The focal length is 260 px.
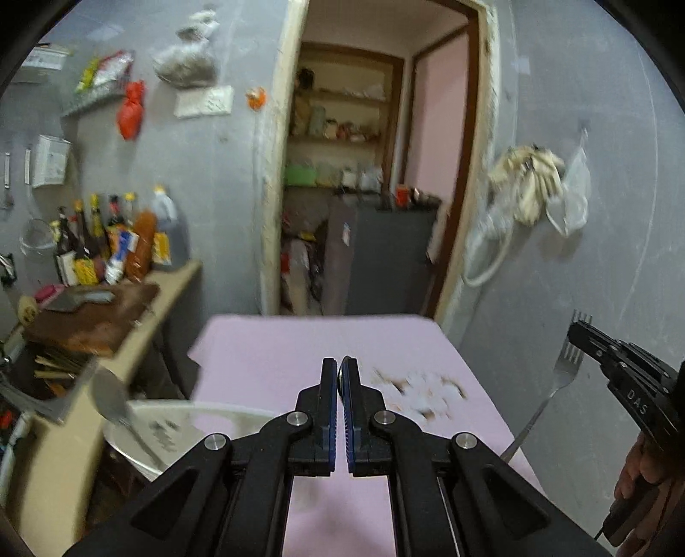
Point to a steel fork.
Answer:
[556,385]

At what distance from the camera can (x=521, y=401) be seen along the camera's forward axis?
713mm

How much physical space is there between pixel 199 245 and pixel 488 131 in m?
1.075

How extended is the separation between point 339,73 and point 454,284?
1.854m

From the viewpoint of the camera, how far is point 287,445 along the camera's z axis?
68 mm

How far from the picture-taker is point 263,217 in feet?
2.457

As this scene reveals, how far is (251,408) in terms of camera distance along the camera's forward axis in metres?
0.339

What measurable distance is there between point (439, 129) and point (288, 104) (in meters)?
1.046

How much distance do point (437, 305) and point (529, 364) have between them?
1.594 ft

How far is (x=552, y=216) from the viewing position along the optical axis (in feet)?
1.777

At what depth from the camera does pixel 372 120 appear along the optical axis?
70.09 inches

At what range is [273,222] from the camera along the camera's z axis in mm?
768

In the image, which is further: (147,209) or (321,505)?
(147,209)

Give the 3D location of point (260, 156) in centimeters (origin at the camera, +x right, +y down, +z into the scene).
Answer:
(-22.3, -40.8, 65.6)

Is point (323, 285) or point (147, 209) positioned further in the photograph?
point (323, 285)

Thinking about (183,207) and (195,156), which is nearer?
(195,156)

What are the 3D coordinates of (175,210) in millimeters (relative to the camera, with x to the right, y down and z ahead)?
(-462, -251, 616)

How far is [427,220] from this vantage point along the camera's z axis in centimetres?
124.7
